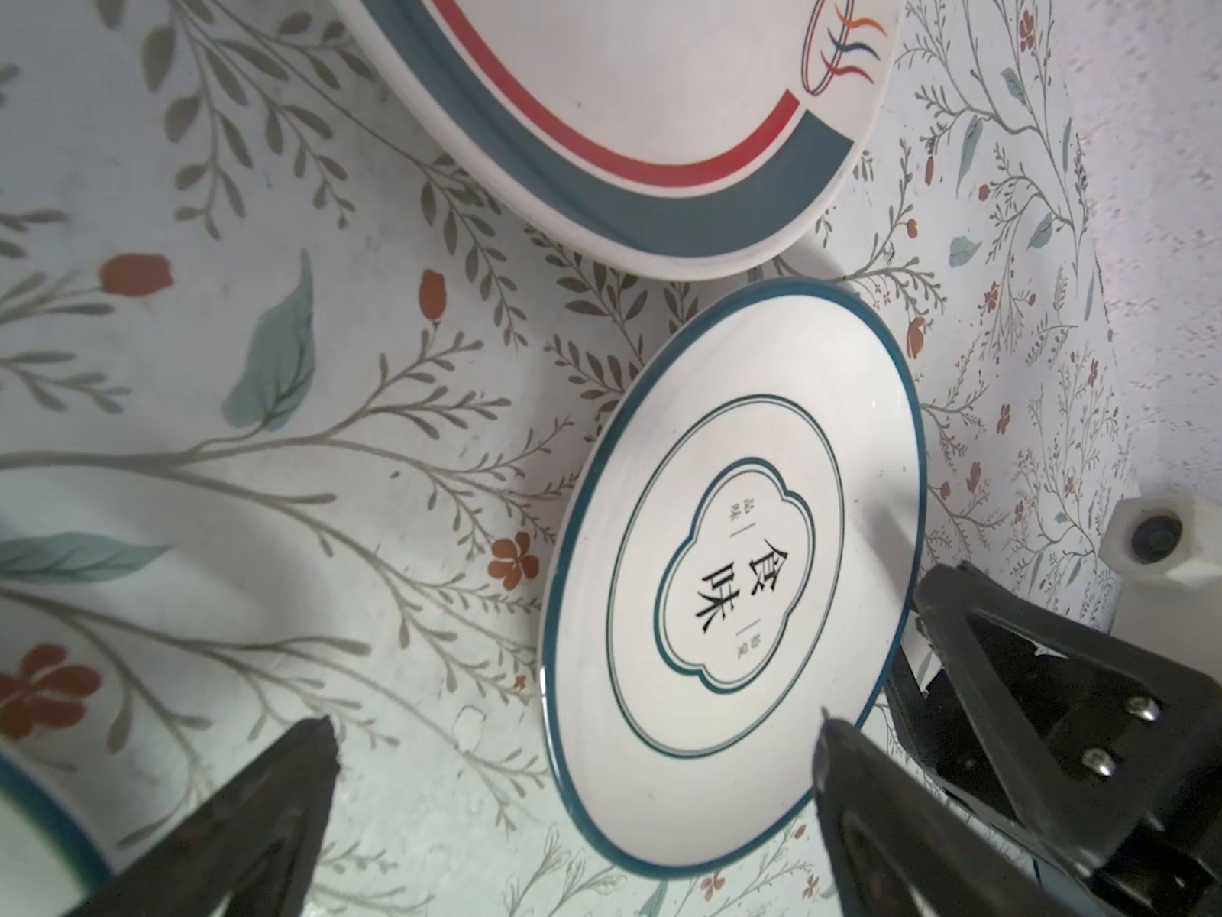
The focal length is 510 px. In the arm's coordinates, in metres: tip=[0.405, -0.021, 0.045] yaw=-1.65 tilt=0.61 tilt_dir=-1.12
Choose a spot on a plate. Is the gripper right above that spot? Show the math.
Plate: at (740, 549)
Where the gripper would land: (478, 642)
Offset right in the picture: about 0.092 m
Offset up in the picture: about 0.007 m
Picture right, in the arm's axes = (cos(yaw), sin(yaw)) = (cos(-1.65), sin(-1.65)) = (-0.079, -0.997)
Picture up, in the arm's axes = (-sin(yaw), cos(yaw)) = (0.997, -0.079)
Move = offset right * picture right + offset up * picture up = 0.092 * (-0.079, -0.997) + 0.007 * (0.997, -0.079) = (0.000, -0.092) m
Target = tip + move = (0.405, -0.021) + (0.000, -0.092) = (0.405, -0.113) m
Length of the move = sqrt(0.000^2 + (-0.092)^2) = 0.092 m
Lined up (within 0.02 m)? 0.092 >= 0.02, so no
